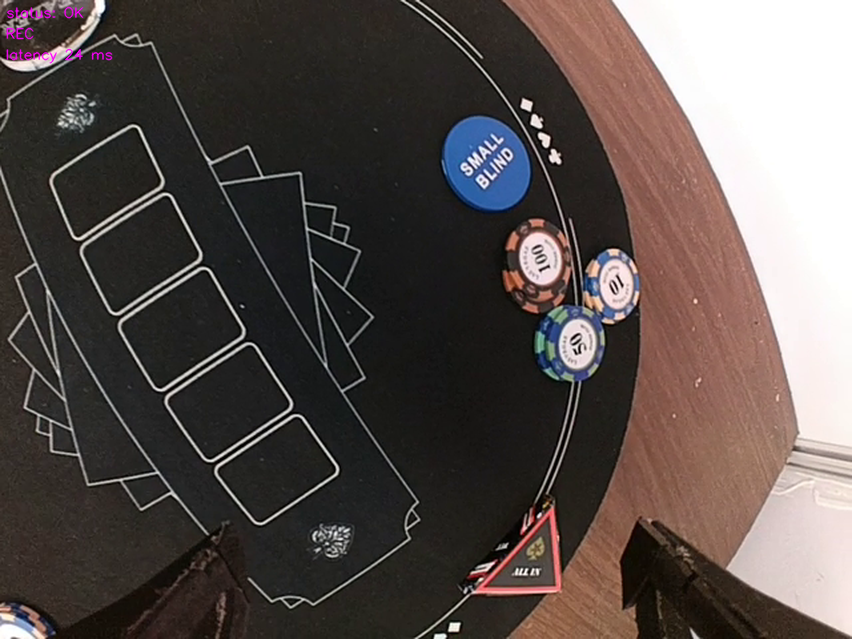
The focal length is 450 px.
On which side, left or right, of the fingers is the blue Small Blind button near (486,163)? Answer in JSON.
{"result": "right"}
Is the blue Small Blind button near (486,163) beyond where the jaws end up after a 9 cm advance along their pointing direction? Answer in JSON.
{"result": true}
